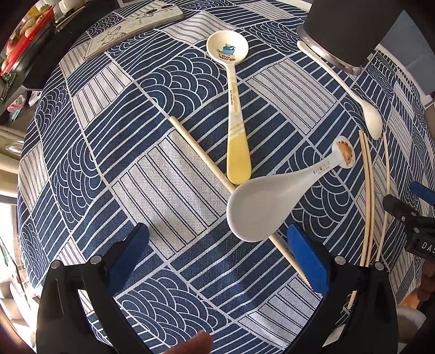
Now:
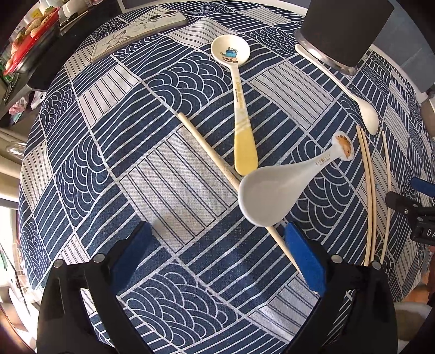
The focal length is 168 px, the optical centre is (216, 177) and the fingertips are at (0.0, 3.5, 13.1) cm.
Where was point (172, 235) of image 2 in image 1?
[164, 243]
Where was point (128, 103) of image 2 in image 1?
[120, 105]
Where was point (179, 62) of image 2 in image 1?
[173, 60]
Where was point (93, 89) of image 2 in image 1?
[86, 89]
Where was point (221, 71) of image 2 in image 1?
[217, 70]
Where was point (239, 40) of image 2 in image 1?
[236, 36]
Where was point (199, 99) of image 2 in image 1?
[192, 101]
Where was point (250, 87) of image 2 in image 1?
[247, 87]
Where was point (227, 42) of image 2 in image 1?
[224, 38]
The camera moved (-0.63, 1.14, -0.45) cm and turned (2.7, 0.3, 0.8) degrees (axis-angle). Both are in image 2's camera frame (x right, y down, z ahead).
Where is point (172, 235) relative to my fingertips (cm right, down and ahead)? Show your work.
Match in image 1: (164, 243)
Lens distortion: too large to triangulate
Depth ≈ 11.3 cm
Right of the camera ≈ -3.2 cm
Down from the camera ≈ 4.2 cm
From the fingertips = (right, down, depth) - fingertips = (-3.2, 4.2, 11.3) - (0.0, 3.5, 13.1) = (-3.2, 0.7, -1.8) cm
Would the fingertips close on that exact spot? maybe
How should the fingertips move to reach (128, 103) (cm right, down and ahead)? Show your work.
Match in image 1: (120, 105)
Lens distortion: large, but it has little effect on this depth
Without the rotation = (120, 105) rotated by (-2.7, -0.3, -0.8) degrees = (120, 115)
Parallax in y = 115 - 103 = 12 px
Pixels from centre = 115 - 177 = -62 px
Depth = (focal length * move down - pixels from centre * move ahead) / parallax = (168 * 1.14 - (-62) * (-0.45)) / 12 = (191.52 - 27.9) / 12 = 163.62 / 12 = 13.6 cm
Right of the camera ≈ -8.6 cm
Down from the camera ≈ -7.1 cm
From the fingertips = (right, down, depth) - fingertips = (-8.6, -7.1, 13.6) - (0.0, 3.5, 13.1) = (-8.6, -10.6, 0.5) cm
Would the fingertips close on that exact spot? no
